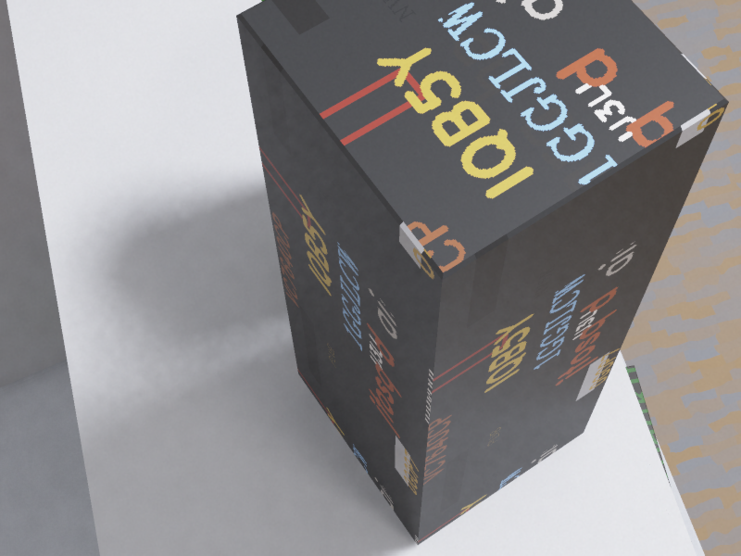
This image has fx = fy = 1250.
Question: Tell me which of the spot at pixel (7, 360) and the spot at pixel (490, 101) sits nearer to the lens.
(1) the spot at pixel (490, 101)
(2) the spot at pixel (7, 360)
Answer: (1) the spot at pixel (490, 101)

Question: Tell me which of the box @ (467, 219) and the spot at pixel (49, 298) sits nearer to the lens.
(1) the spot at pixel (49, 298)
(2) the box @ (467, 219)
Answer: (2) the box @ (467, 219)

Question: Tell me which of the spot at pixel (653, 289) and the spot at pixel (414, 82) sits nearer to the lens.
(1) the spot at pixel (414, 82)
(2) the spot at pixel (653, 289)
Answer: (1) the spot at pixel (414, 82)

Question: Tell me which of the spot at pixel (549, 375) and the spot at pixel (231, 38) sits nearer to the lens.
(1) the spot at pixel (231, 38)
(2) the spot at pixel (549, 375)
Answer: (2) the spot at pixel (549, 375)

Question: Estimate, in the real 3D scene, the distance from the spot at pixel (49, 298) to the spot at pixel (231, 38).
(1) 302 mm
(2) 192 mm
Answer: (1) 302 mm

Question: Give an estimate of the distance between the box @ (467, 219) and the spot at pixel (7, 360).
(1) 1045 mm
(2) 3120 mm
(3) 1805 mm
(4) 605 mm
Answer: (4) 605 mm

Question: The spot at pixel (653, 289) and the spot at pixel (490, 101): distance?
(1) 2441 mm
(2) 4580 mm
(3) 694 mm
(4) 1302 mm
Answer: (4) 1302 mm

